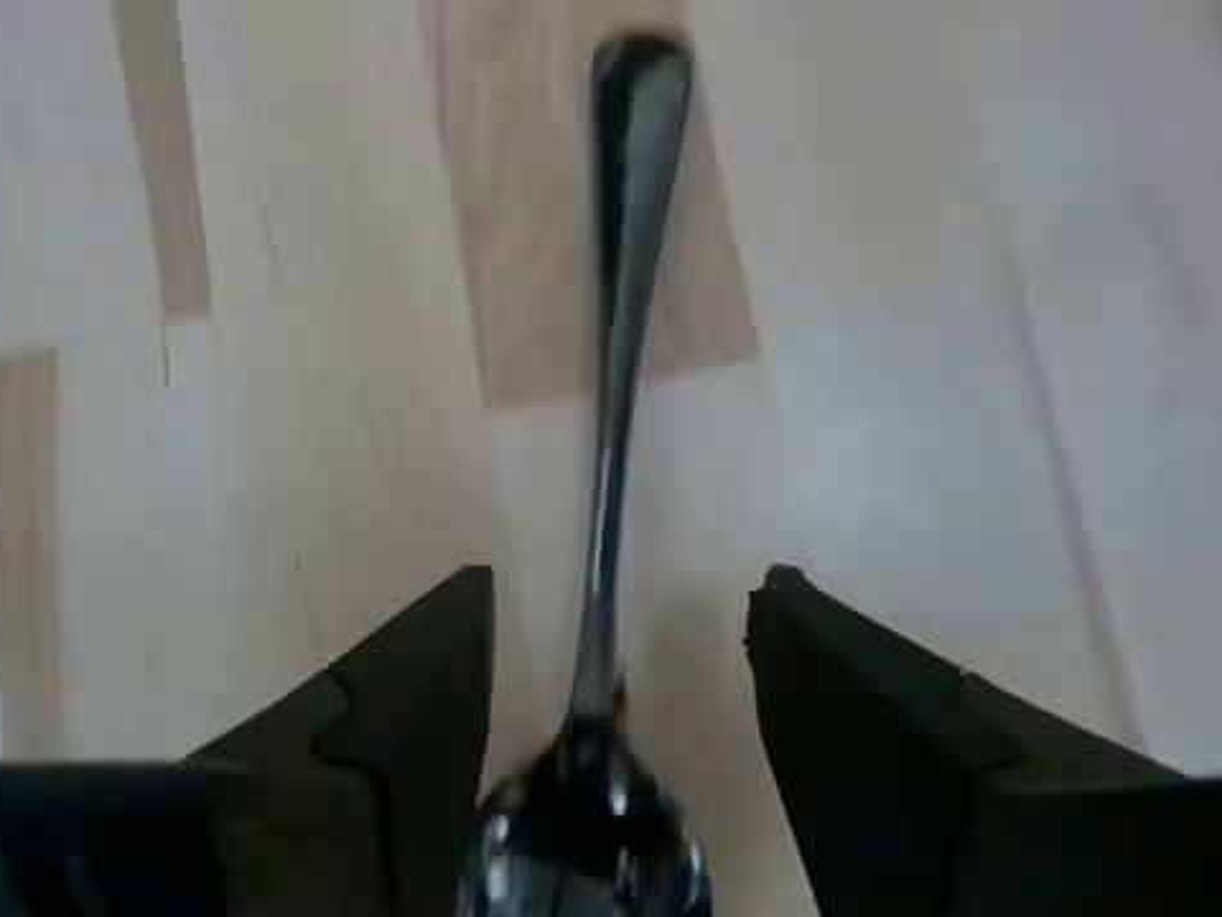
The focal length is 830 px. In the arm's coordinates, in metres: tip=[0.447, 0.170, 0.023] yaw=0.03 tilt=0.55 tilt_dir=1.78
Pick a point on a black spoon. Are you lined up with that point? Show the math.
Black spoon: at (586, 852)
Where the gripper would land: (622, 606)
Offset right in the image ≈ -0.006 m
Offset up in the image ≈ -0.035 m
Image right, in the arm's axes = (cos(yaw), sin(yaw)) = (cos(0.03), sin(0.03)) = (1.000, 0.030)
Image up, in the arm's axes = (-sin(yaw), cos(yaw)) = (-0.030, 1.000)
Move = offset right × image right + offset up × image up = -0.006 × (1.000, 0.030) + (-0.035) × (-0.030, 1.000) = (-0.005, -0.035) m
Target = tip + move = (0.447, 0.170) + (-0.005, -0.035) = (0.442, 0.135) m
Distance to move = √((-0.005)² + (-0.035)²) = 0.035 m
Lined up (within 0.02 m)? 0.035 ≥ 0.02, so no
